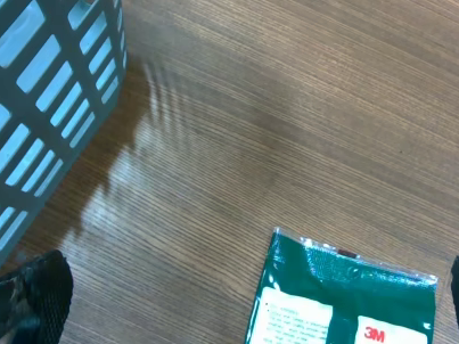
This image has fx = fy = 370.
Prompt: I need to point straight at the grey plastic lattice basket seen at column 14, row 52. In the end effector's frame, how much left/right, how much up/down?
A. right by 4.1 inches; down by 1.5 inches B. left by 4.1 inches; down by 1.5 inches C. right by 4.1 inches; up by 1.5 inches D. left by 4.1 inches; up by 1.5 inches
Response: D.

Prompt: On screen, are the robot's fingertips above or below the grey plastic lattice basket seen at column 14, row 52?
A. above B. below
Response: B.

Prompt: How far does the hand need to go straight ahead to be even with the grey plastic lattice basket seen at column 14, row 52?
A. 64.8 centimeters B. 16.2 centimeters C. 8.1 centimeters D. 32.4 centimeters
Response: C.

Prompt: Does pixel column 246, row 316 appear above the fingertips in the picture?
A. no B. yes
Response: A.

